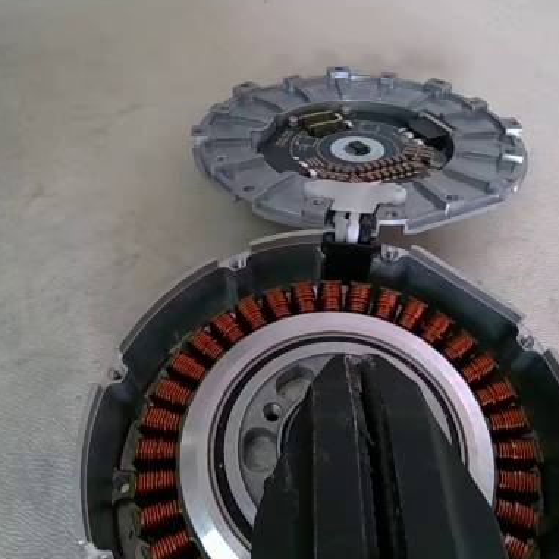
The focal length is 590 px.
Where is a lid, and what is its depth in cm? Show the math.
Location: (344, 150)
Edge pixels: (193, 135), (522, 176)
Span in pixels = sqrt((522 - 193)^2 + (176 - 135)^2) = 332 px
Real span ≈ 8.5 cm
Depth = focal length * real span / span in pixels = 590 * 8.5 / 332 = 15.1 cm
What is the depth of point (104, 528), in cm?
9.6
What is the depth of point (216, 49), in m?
0.21
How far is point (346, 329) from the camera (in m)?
0.12
